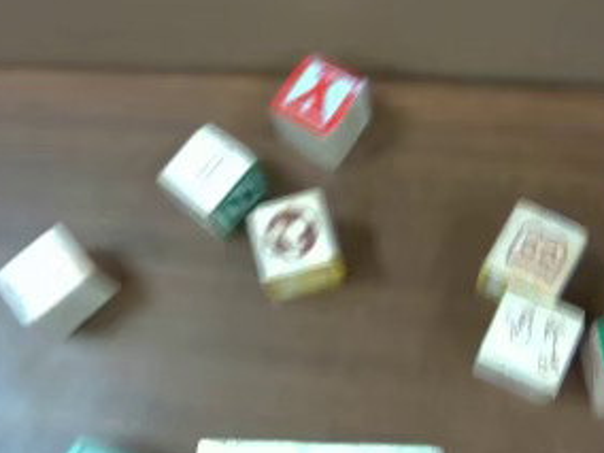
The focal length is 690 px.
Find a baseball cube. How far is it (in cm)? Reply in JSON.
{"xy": [322, 111], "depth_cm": 28.9}
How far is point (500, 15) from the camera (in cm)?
27.9
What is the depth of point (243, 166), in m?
0.287
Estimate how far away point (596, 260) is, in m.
0.287
